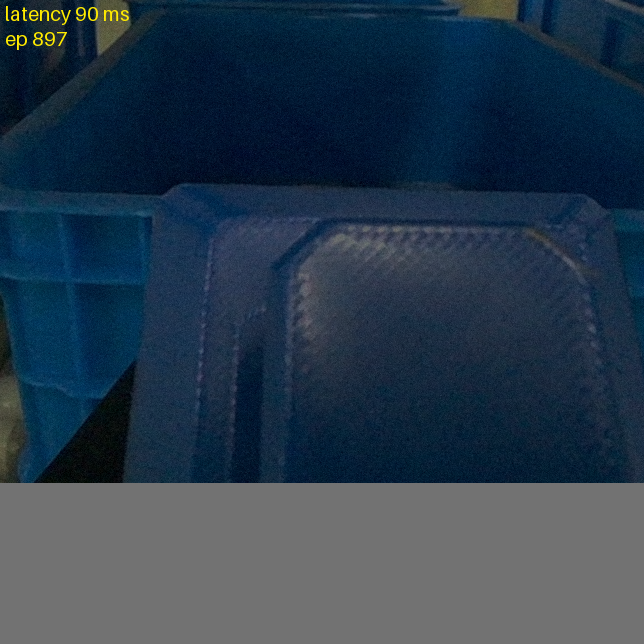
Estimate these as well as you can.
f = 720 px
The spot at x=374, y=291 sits 6 centimeters from the camera.
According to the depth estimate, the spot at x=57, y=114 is 31 centimeters from the camera.
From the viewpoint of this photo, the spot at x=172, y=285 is 6 centimeters away.
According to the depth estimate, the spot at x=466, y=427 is 6 centimeters from the camera.
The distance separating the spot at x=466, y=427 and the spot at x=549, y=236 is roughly 2 centimeters.
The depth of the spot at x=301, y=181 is 66 centimeters.
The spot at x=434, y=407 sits 6 centimeters from the camera.
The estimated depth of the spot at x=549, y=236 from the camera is 7 centimeters.
